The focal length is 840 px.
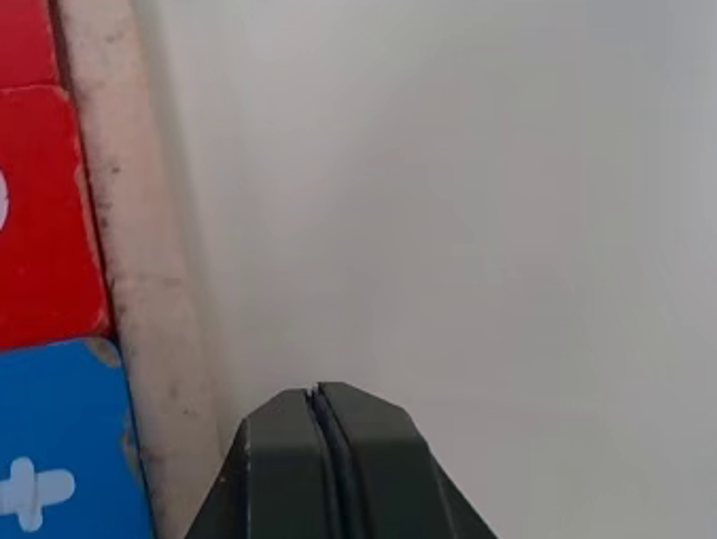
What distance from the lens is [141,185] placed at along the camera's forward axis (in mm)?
100

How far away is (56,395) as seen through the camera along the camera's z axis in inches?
3.36

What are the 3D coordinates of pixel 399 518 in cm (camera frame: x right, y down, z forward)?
(0.3, 2.0, 6.7)

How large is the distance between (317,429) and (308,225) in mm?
37

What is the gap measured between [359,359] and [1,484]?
4.5 centimetres

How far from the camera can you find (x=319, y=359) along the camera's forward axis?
0.341 ft

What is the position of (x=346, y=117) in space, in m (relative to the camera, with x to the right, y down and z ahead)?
(-0.002, -0.020, 0.116)

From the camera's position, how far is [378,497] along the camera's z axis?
6.8 centimetres

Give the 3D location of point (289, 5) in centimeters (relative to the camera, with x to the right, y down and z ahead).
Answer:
(-1.0, -3.7, 12.0)

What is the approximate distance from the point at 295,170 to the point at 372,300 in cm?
2.0

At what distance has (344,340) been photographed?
0.106m

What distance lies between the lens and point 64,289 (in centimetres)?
8.9

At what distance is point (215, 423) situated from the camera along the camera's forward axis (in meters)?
0.094

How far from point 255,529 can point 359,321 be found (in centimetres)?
4.5

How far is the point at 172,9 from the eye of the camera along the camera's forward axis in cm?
11.7

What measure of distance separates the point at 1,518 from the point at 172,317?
0.029 metres

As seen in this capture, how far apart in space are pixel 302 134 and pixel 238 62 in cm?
1.4

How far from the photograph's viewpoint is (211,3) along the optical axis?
11.8 cm
